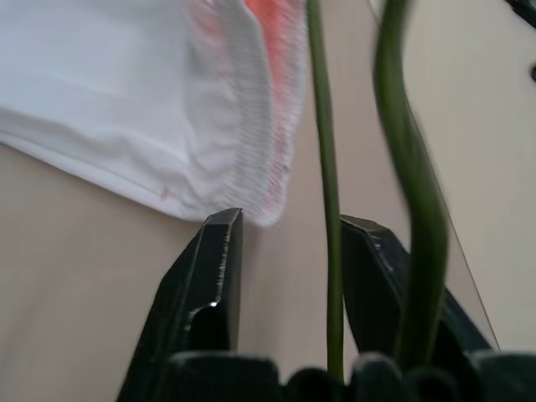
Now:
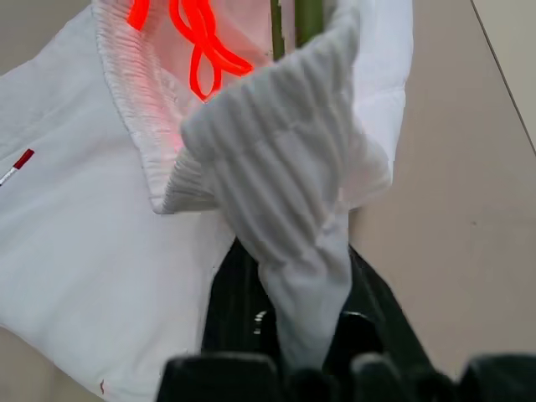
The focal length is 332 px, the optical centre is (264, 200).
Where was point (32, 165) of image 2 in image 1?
out of view
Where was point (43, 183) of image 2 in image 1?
out of view
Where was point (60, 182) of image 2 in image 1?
out of view
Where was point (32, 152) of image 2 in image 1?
out of view
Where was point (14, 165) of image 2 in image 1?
out of view
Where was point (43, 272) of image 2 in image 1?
out of view
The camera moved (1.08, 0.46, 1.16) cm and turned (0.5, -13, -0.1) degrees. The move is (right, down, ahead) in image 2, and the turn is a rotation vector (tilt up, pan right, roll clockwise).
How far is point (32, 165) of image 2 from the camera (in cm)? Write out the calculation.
In image 1: out of view, so can't triangulate
Depth by eye: about 19.3 cm
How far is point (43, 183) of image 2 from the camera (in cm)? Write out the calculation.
In image 1: out of view, so can't triangulate
Depth by eye: about 19.1 cm
